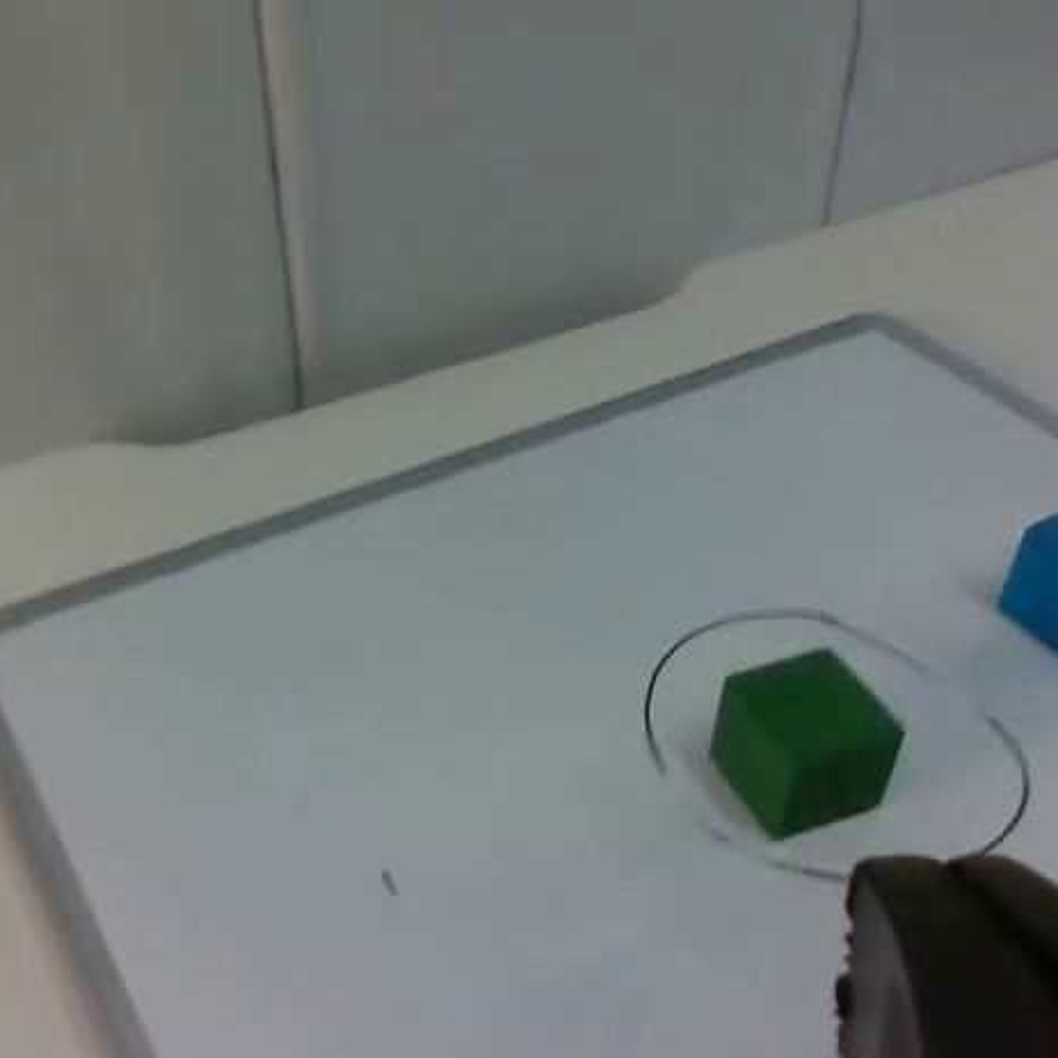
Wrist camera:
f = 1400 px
How wide is the circle at (958,798) from the gripper's point of view? No need to be exact. 16 centimeters, roughly.
What's the green cube at (805,743)'s width? No need to be exact. 7 centimeters, roughly.
I'd like to know the distance between the whiteboard at (364,844) and the green cube at (805,743). No need to be exact. roughly 18 centimeters
